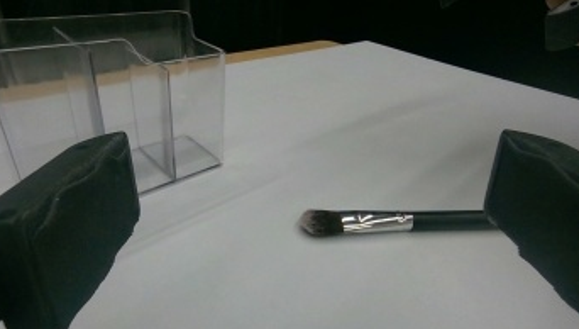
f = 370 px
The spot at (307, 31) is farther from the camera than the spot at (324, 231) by 125.9 cm.
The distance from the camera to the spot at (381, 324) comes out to 17.4 cm.
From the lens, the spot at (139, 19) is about 24.3 cm away.
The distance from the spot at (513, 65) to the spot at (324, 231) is 81.6 cm.
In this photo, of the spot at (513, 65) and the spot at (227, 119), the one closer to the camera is the spot at (227, 119).
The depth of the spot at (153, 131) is 22.4 cm.
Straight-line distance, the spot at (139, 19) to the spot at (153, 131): 8.1 cm.
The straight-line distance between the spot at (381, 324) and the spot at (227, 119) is 23.8 cm.
